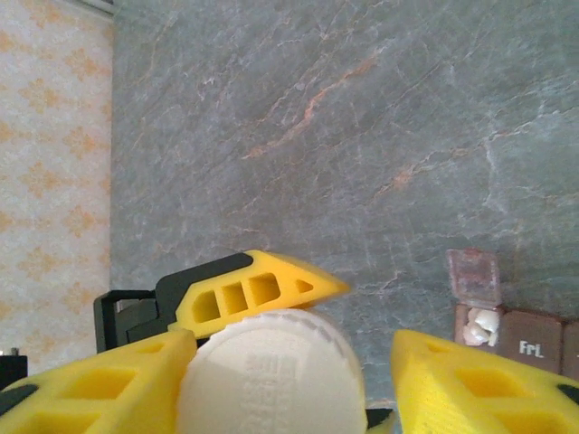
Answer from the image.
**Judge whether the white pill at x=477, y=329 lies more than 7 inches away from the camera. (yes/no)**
Yes.

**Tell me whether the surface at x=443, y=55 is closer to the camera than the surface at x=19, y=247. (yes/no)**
Yes.

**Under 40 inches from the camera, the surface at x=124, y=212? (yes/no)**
Yes.

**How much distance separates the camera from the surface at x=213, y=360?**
3.1 inches.

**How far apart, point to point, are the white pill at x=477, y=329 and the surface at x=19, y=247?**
26.3 inches.

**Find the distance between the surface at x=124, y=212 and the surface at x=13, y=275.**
8.0 inches.

